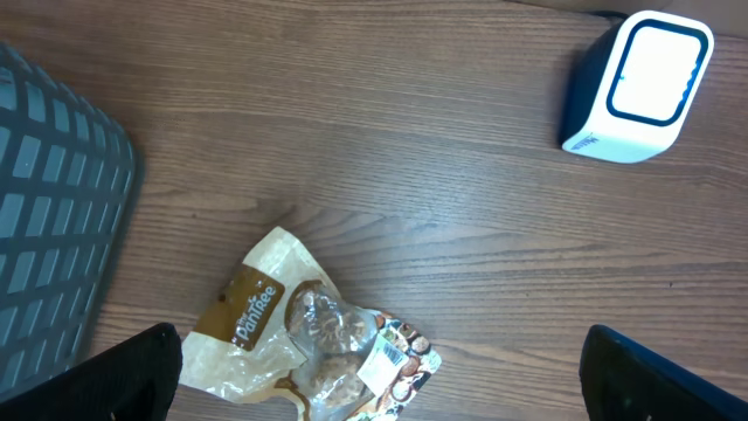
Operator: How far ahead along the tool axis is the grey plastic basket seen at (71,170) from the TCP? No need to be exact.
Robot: 19 cm
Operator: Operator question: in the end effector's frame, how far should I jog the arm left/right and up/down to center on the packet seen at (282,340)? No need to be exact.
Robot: 9 cm to the left / 19 cm down
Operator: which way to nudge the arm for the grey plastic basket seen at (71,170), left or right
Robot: left
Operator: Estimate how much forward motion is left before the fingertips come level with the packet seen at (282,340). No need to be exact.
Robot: 19 cm
